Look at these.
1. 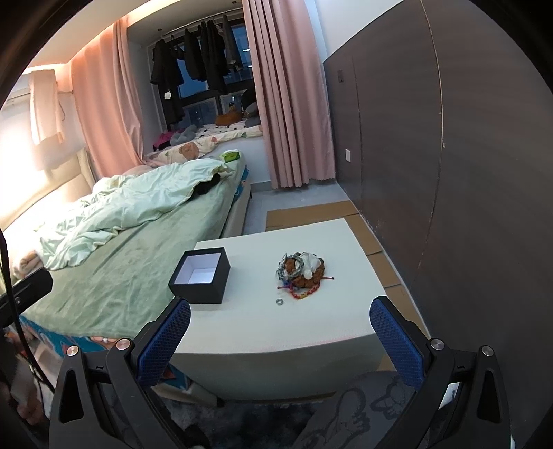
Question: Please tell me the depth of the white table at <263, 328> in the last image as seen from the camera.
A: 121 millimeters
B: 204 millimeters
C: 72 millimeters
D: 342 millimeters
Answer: D: 342 millimeters

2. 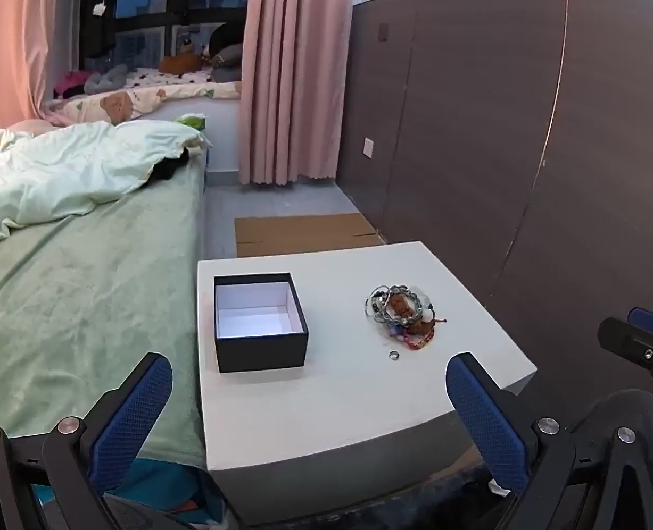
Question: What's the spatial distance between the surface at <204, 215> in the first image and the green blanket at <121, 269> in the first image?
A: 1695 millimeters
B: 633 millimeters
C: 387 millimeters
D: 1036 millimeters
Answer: C: 387 millimeters

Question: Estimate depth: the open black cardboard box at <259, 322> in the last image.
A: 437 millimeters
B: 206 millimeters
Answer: A: 437 millimeters

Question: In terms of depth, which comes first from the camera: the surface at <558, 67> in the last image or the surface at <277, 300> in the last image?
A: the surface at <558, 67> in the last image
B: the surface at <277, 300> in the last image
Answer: B: the surface at <277, 300> in the last image

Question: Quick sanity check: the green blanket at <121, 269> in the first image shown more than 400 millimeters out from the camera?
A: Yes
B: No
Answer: A: Yes

